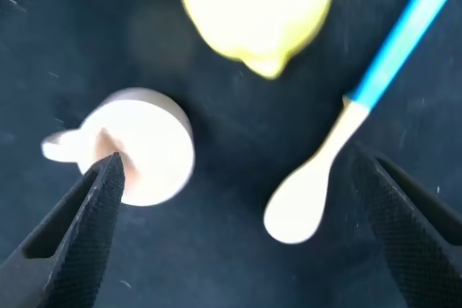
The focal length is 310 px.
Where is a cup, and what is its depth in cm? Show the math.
Location: (137, 145)
Endpoints: (88, 116), (190, 176)
Apparent size = √((190 − 88)² + (176 − 116)²) = 118 px
Actual size ≈ 5.7 cm
Depth = focal length × actual size / apparent size = 310 × 5.7 / 118 = 15.0 cm
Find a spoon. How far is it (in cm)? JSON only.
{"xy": [312, 189], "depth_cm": 20.7}
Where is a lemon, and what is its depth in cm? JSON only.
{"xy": [257, 28], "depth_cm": 11.8}
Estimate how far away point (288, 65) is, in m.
0.175
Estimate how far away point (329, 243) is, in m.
0.234
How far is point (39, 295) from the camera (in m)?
0.066
